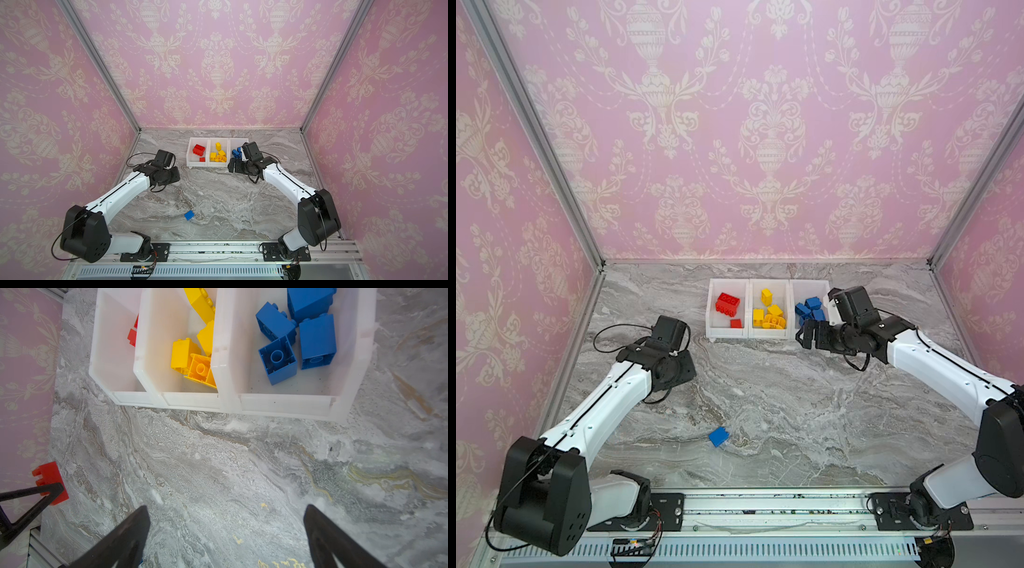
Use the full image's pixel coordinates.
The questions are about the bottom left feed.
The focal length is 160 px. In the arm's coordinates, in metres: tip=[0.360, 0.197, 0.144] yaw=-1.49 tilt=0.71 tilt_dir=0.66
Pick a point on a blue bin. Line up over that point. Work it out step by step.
Blue bin: pixel (285, 404)
Going straight down, the gripper lands at: (264, 475)
Offset right in the image ≈ 0.032 m
Offset up in the image ≈ 0.078 m
Image right, in the arm's axes = (cos(yaw), sin(yaw)) = (cos(-1.49), sin(-1.49)) = (0.081, -0.997)
Image up, in the arm's axes = (-sin(yaw), cos(yaw)) = (0.997, 0.081)
Move = offset right × image right + offset up × image up = 0.032 × (0.081, -0.997) + 0.078 × (0.997, 0.081) = (0.080, -0.026) m
New position = tip + move = (0.360, 0.197) + (0.080, -0.026) = (0.440, 0.171) m
Distance to move = √(0.080² + (-0.026)²) = 0.084 m
Lined up before the move (within 0.02 m)? 0.084 ≥ 0.02, so no
